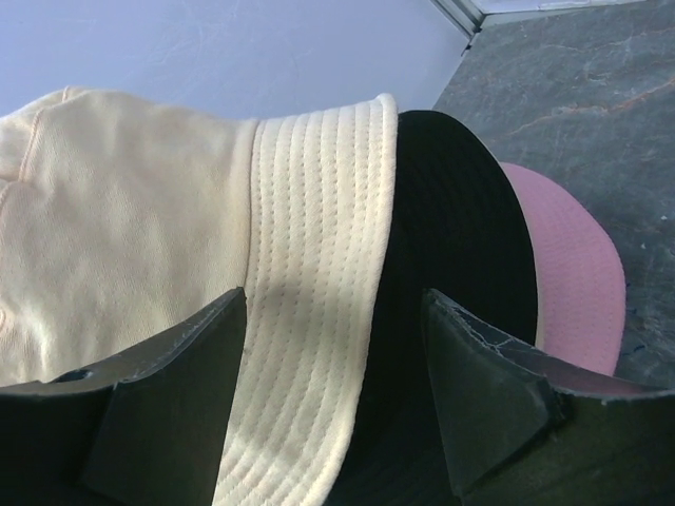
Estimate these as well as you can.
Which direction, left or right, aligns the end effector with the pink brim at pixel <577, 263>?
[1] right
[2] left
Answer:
[1] right
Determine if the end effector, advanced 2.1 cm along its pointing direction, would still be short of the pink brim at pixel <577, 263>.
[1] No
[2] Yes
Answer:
[2] Yes
